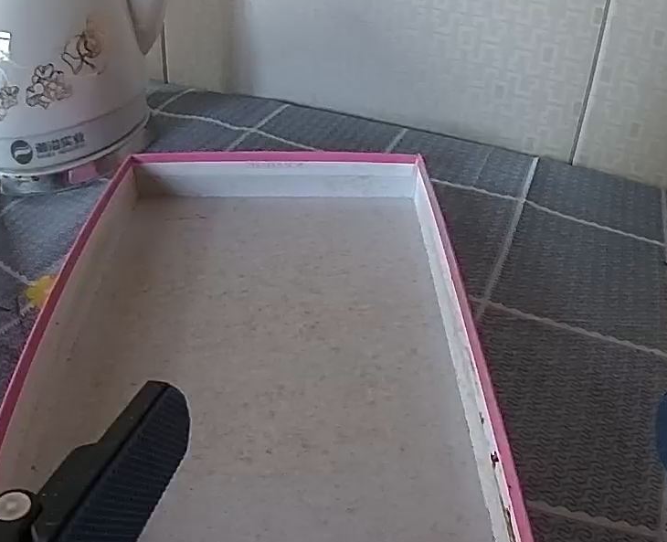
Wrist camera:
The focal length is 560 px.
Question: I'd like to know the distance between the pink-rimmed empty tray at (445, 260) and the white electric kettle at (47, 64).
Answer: ~0.282 metres

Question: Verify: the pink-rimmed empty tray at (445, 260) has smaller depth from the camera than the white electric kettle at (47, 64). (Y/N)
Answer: Y

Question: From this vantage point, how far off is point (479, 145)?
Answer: 0.421 metres or so.

